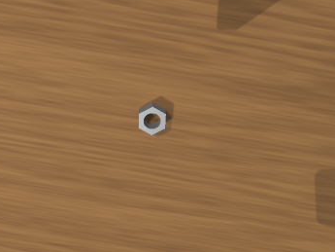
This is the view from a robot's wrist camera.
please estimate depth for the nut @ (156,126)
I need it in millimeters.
218 mm

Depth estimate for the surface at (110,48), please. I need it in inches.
8.1 in

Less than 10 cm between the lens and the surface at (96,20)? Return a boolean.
false

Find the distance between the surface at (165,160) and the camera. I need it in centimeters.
23.0 cm

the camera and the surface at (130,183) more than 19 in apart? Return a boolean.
false

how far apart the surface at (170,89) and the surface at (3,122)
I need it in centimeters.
8.6 cm

